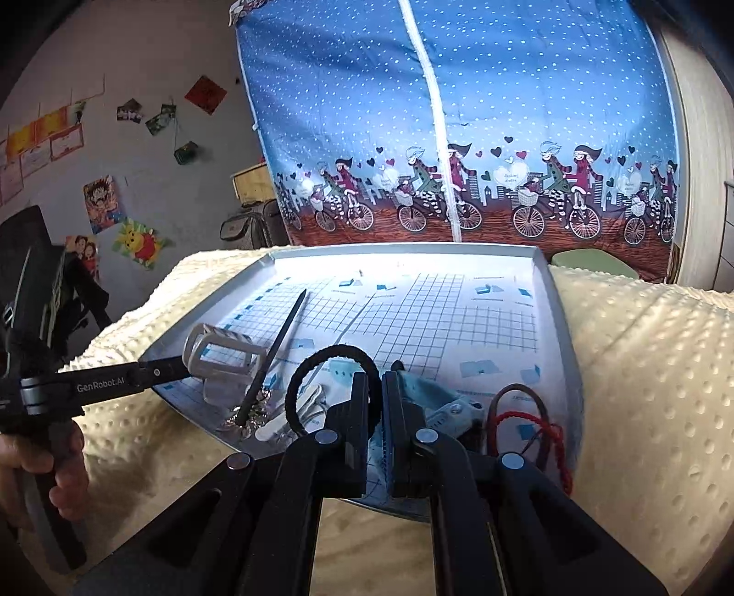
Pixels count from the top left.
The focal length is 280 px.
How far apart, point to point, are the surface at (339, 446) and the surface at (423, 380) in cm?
About 8.4 centimetres.
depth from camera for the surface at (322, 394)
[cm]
I'd say 18.6 centimetres.
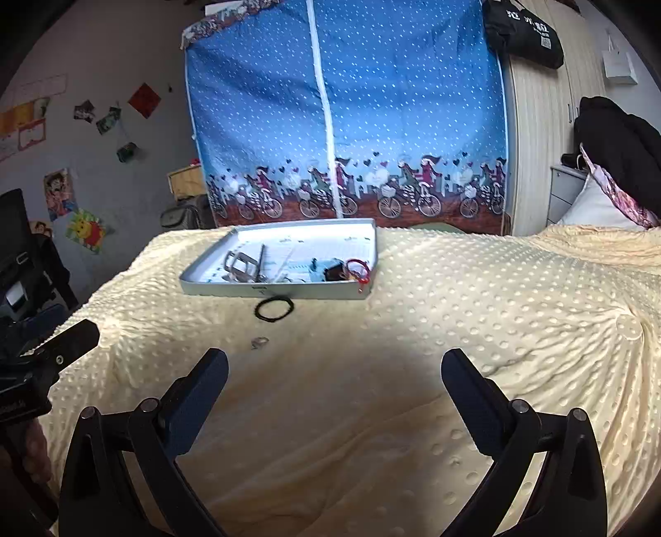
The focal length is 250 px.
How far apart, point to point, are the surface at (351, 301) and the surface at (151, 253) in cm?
About 67.2 centimetres.
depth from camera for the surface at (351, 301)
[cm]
I'd say 35.6 centimetres.
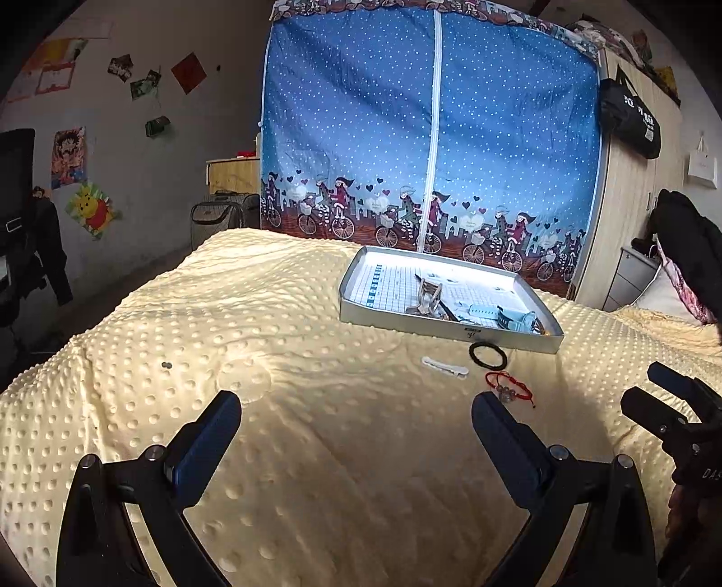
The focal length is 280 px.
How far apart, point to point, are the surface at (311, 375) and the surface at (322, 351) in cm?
About 4.3 centimetres.
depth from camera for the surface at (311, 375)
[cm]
I'd say 26.1 centimetres.
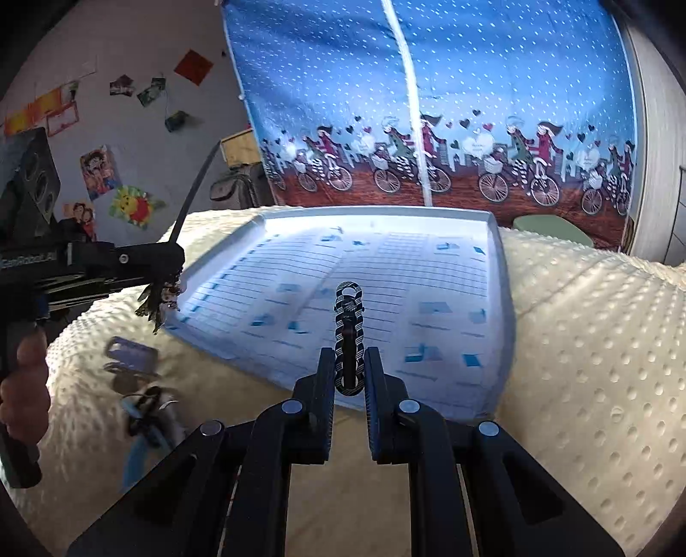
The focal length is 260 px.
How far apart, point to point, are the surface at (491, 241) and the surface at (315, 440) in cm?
About 26.3 centimetres.
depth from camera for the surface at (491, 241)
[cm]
I'd say 24.7 centimetres.
